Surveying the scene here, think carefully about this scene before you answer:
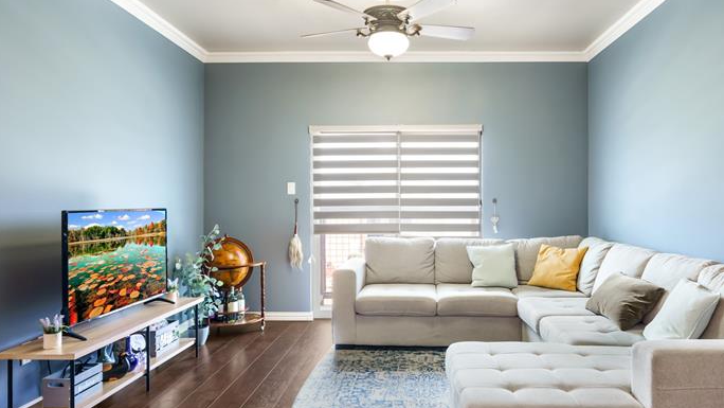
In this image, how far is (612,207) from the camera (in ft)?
14.4

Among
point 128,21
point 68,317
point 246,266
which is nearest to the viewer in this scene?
point 68,317

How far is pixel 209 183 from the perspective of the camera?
5.38 m

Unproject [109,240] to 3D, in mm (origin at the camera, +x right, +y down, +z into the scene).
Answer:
(-1443, 212, 3169)

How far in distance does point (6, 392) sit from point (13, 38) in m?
1.84

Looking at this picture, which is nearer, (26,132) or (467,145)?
(26,132)

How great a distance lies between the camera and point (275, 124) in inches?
209

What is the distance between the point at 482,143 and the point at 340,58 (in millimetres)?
1631

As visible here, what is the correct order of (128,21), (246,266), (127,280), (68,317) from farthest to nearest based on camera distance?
(246,266) → (128,21) → (127,280) → (68,317)

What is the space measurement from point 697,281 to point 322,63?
3891mm

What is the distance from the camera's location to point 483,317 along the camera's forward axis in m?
3.87

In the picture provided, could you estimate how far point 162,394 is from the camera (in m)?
3.27

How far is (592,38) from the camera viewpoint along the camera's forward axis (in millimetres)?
4540

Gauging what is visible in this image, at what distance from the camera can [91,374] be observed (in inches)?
115

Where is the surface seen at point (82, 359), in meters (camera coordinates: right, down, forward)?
(-1.68, 0.95, 3.32)

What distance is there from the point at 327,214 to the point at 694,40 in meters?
3.46

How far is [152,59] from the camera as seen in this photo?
173 inches

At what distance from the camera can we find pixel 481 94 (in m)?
5.06

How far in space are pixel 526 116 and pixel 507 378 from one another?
11.6 ft

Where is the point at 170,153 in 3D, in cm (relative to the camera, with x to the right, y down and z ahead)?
(-162, -43, 469)

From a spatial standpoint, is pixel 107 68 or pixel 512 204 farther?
pixel 512 204

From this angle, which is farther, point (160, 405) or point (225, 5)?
point (225, 5)

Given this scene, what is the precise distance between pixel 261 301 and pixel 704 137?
3825 mm
